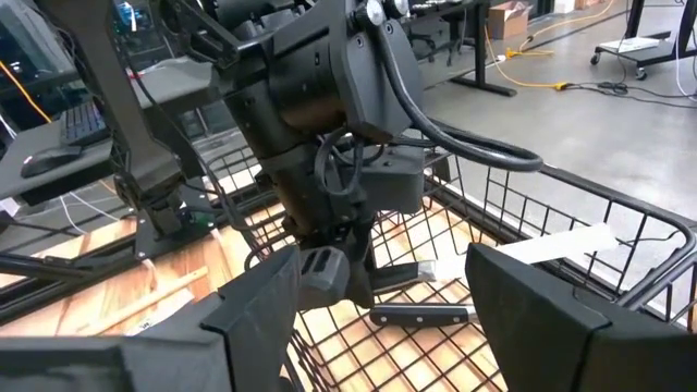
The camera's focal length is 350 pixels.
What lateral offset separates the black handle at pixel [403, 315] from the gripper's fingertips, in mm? 38mm right
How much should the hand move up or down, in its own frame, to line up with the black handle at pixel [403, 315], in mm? 183mm down
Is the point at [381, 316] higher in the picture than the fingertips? no
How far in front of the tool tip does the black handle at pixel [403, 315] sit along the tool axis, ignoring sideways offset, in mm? ~196mm
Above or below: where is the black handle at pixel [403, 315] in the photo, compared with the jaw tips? below
